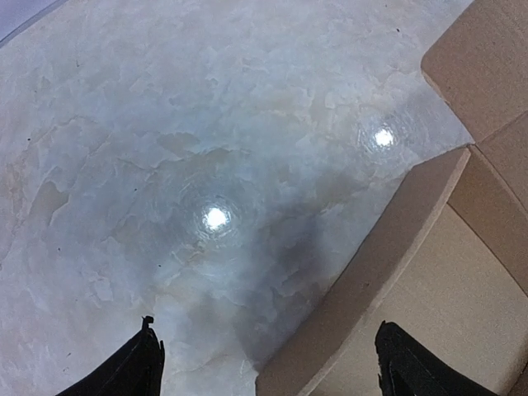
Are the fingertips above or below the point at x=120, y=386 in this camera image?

above

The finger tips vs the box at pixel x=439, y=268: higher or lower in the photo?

lower

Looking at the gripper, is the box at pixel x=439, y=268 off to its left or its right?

right

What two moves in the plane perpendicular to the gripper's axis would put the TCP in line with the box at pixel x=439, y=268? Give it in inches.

5.1 to the right and 1.6 down

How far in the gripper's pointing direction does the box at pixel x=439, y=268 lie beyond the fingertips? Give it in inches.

3.2

